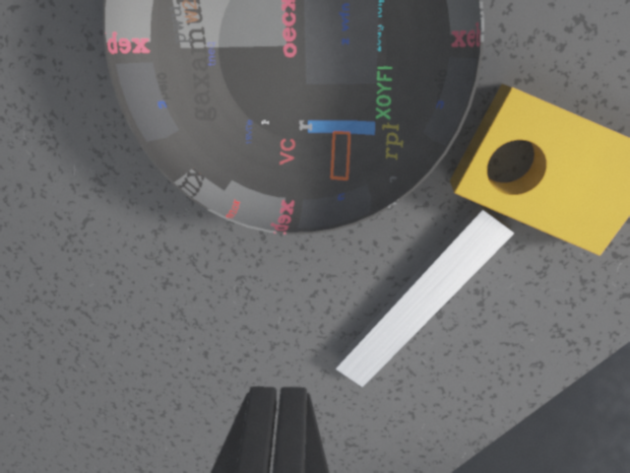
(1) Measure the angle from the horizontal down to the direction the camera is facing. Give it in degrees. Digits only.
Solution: 66
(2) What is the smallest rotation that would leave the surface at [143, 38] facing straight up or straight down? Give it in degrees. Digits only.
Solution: 49
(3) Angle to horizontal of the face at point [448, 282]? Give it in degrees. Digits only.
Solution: 0
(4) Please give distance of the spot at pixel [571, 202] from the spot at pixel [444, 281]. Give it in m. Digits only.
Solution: 0.078
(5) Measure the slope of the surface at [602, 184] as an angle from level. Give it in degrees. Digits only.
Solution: 0
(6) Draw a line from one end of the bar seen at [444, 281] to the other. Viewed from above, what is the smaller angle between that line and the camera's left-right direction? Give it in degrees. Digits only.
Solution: 56
